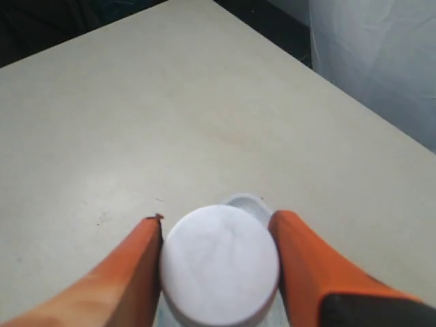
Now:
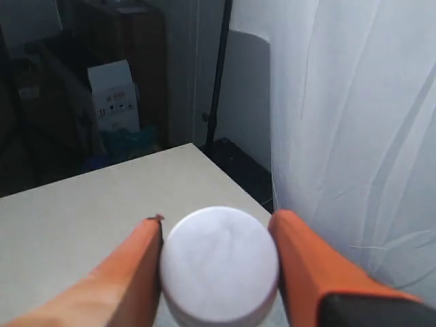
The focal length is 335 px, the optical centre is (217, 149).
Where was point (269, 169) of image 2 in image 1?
[302, 20]
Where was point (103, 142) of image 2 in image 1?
[96, 11]
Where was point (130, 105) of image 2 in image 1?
out of view
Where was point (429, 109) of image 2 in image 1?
out of view
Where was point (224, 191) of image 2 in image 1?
[247, 45]
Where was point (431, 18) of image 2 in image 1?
out of view
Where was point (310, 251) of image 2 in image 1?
on the gripper
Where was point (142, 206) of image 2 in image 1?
[142, 75]
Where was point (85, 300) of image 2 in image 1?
on the gripper
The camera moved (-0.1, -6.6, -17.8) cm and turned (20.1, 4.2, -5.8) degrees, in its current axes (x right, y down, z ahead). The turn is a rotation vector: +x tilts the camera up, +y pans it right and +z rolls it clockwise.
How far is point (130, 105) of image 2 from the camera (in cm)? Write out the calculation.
In image 1: out of view, so can't triangulate
Depth ≈ 164.1 cm
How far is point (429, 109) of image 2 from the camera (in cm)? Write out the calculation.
In image 1: out of view, so can't triangulate
Depth ≈ 51.0 cm
